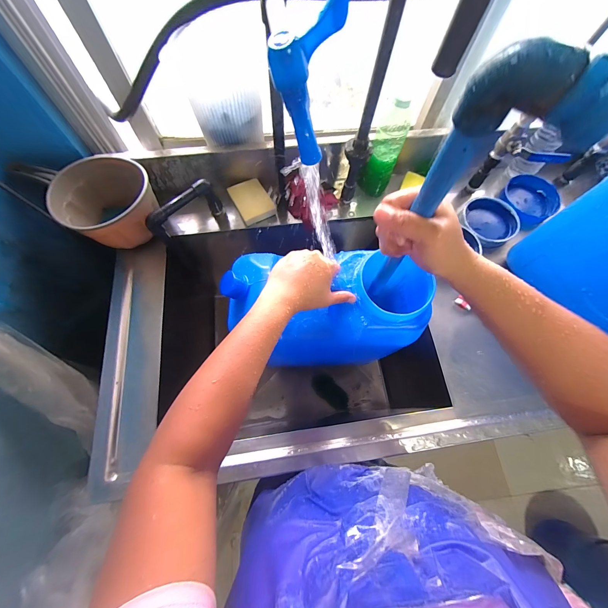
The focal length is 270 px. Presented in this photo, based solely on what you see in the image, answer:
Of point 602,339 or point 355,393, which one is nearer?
point 602,339

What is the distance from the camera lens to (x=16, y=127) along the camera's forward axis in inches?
18.45

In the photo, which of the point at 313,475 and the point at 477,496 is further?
the point at 477,496

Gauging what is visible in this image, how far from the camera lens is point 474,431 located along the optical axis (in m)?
0.467

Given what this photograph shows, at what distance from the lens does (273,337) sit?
0.335m

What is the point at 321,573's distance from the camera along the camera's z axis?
0.196 meters

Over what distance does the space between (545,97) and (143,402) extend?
655 millimetres

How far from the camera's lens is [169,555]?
19.4 cm

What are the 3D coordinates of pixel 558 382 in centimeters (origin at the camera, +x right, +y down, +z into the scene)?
(23.6, 7.3, 25.2)

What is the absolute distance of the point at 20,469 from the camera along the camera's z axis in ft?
1.611

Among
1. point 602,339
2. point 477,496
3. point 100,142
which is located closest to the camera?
point 602,339

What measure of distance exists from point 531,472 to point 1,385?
166.8 centimetres

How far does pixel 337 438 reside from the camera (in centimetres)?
69.7

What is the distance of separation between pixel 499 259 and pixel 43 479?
1.048 metres

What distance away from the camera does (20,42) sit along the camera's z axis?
0.398 meters

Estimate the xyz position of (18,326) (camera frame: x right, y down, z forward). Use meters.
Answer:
(-0.495, 0.039, 0.471)

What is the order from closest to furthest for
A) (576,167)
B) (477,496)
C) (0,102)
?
(0,102)
(576,167)
(477,496)

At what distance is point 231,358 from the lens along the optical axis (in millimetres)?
305

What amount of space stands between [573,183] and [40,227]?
123.9 centimetres

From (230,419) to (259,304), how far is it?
13.8 centimetres

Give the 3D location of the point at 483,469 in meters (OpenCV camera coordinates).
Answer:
(0.967, 0.893, 1.469)

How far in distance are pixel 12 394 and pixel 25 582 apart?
1.108 ft

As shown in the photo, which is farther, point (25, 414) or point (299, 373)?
point (299, 373)
